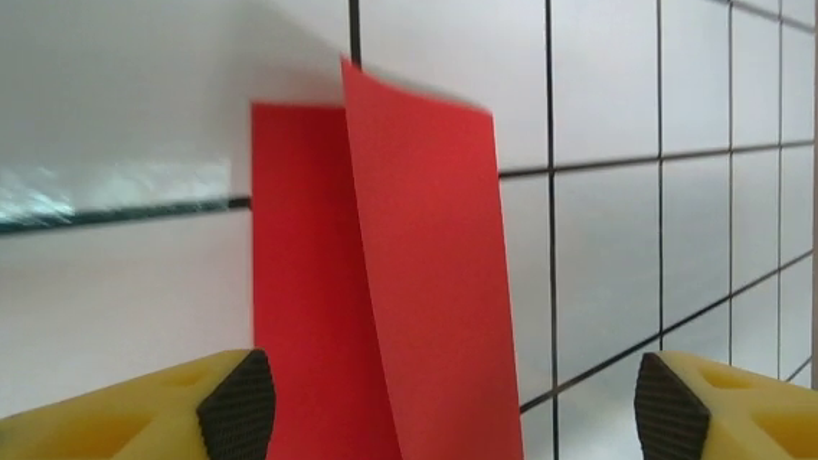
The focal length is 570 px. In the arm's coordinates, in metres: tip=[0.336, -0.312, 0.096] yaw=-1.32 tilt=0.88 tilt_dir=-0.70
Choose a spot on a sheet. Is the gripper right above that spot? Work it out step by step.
Sheet: at (408, 281)
Going straight down, the gripper lands at: (231, 293)
Gap right in the picture ≈ 0.063 m
Gap up in the picture ≈ -0.005 m (as if seen from straight overhead; perspective puts the point's pixel above the landing spot)
Picture right, in the arm's axes = (cos(yaw), sin(yaw)) = (cos(-1.32), sin(-1.32)) = (0.248, -0.969)
Picture up, in the arm's axes = (-sin(yaw), cos(yaw)) = (0.969, 0.248)
Move = gap right · picture right + gap up · picture up = 0.063 · (0.248, -0.969) + (-0.005) · (0.969, 0.248) = (0.011, -0.062) m
New position = tip + move = (0.336, -0.312) + (0.011, -0.062) = (0.347, -0.374) m
Length of the move = √(0.011² + (-0.062)²) = 0.063 m
Lined up (within 0.02 m)? 0.063 ≥ 0.02, so no
